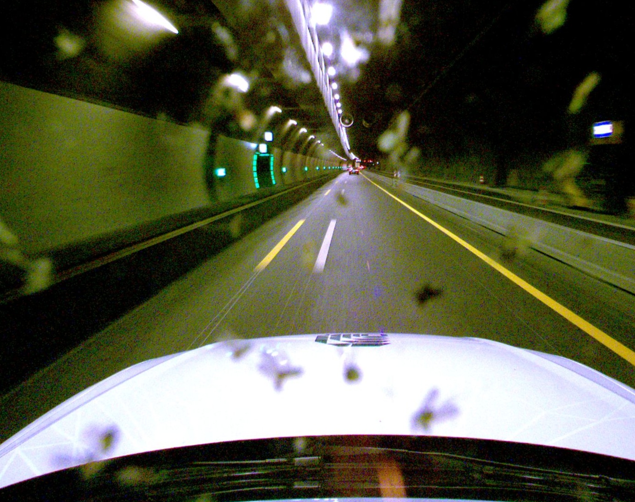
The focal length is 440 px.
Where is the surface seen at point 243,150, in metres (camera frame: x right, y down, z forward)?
(-4.14, -5.59, 24.71)

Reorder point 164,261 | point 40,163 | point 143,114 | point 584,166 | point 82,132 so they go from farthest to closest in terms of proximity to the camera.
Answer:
point 584,166
point 143,114
point 82,132
point 40,163
point 164,261

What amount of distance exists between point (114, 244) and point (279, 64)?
9.10 metres

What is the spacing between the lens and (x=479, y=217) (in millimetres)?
11237

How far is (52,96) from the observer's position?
344 inches

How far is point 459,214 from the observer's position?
13445 millimetres

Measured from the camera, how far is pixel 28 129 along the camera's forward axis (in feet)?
27.7

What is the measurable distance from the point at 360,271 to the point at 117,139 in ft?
27.2

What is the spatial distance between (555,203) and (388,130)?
56947 mm

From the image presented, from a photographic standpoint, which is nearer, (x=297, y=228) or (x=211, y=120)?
(x=297, y=228)

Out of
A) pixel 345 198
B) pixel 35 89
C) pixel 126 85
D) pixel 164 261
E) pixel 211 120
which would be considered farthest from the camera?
pixel 345 198

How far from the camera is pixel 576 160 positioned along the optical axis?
14.2 meters

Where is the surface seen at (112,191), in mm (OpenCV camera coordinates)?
(-5205, -1530, 11643)

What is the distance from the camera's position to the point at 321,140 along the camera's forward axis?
2374 inches

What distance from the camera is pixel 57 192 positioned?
31.2 ft

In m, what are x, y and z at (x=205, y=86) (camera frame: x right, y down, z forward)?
(-3.96, -5.69, 15.18)

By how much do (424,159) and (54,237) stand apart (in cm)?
5835

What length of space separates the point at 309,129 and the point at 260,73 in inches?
1149

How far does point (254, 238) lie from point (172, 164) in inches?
285

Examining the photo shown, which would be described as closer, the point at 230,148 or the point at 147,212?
the point at 147,212

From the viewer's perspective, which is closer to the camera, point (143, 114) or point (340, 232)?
point (340, 232)

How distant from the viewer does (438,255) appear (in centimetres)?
754

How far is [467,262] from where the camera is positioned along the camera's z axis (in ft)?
22.6
